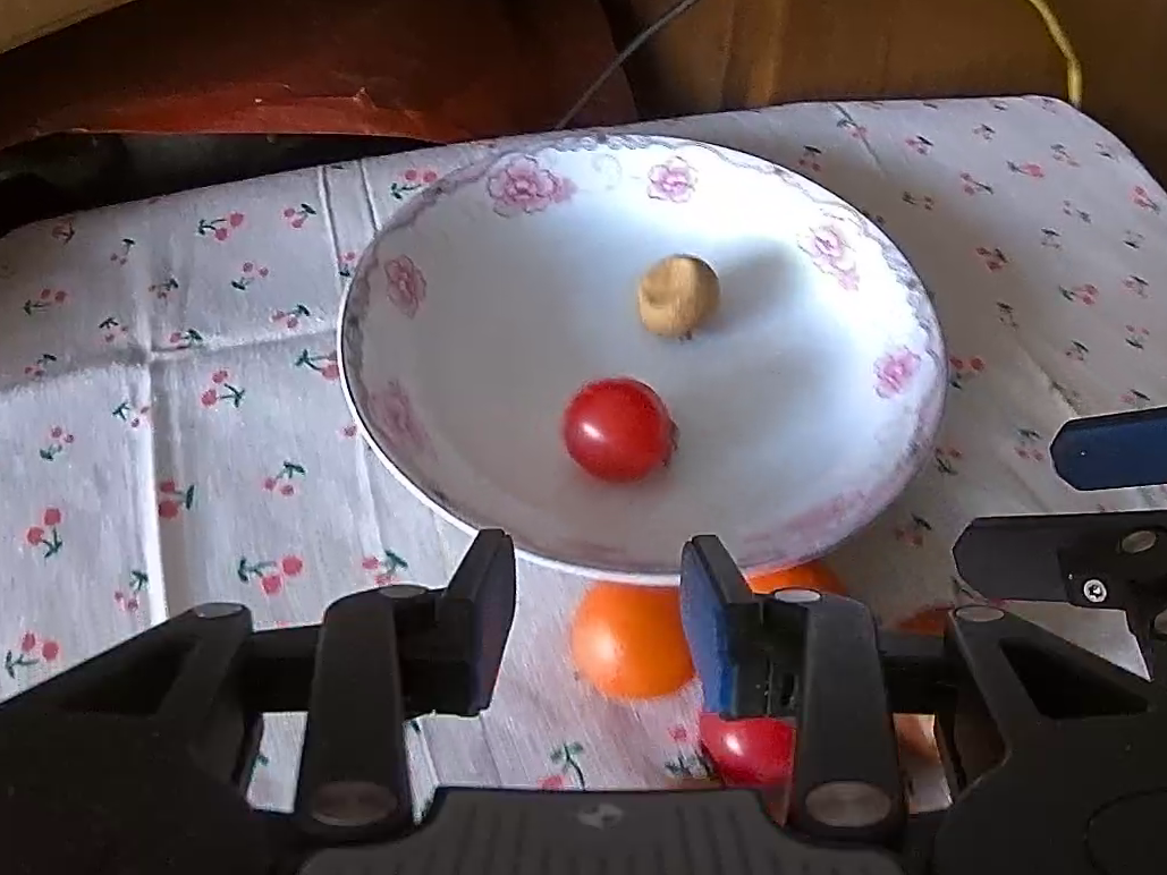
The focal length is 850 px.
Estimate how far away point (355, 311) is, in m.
0.246
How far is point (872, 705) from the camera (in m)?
0.075
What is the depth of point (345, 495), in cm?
24.2
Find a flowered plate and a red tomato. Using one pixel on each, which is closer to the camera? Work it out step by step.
Flowered plate: at (493, 298), depth ≈ 28.5 cm
Red tomato: at (614, 426), depth ≈ 23.0 cm
Compare the depths: 23.0 < 28.5
Answer: red tomato
